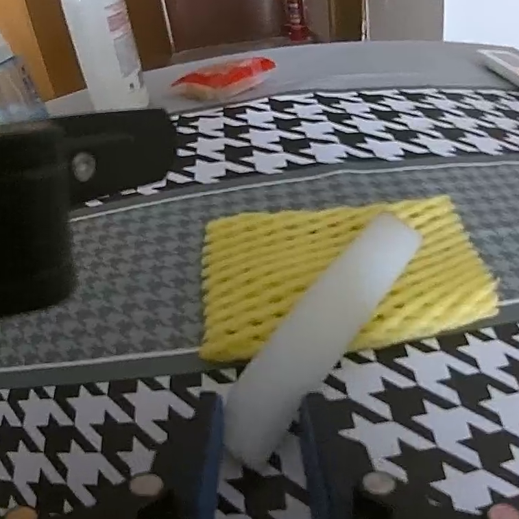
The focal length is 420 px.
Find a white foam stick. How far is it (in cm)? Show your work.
Position in the image: (341, 302)
Edge pixels: (287, 316), (341, 355)
Span in pixels = √((341 - 287)² + (355 - 316)²) = 67 px
Physical span ≈ 2.1 cm
Distance from the camera = focal length · physical span / span in pixels = 420 · 2.1 / 67 = 13.2 cm
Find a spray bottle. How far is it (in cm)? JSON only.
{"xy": [94, 5], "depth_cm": 23.3}
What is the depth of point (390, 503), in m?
0.070
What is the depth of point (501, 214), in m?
0.185
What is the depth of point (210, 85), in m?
0.307
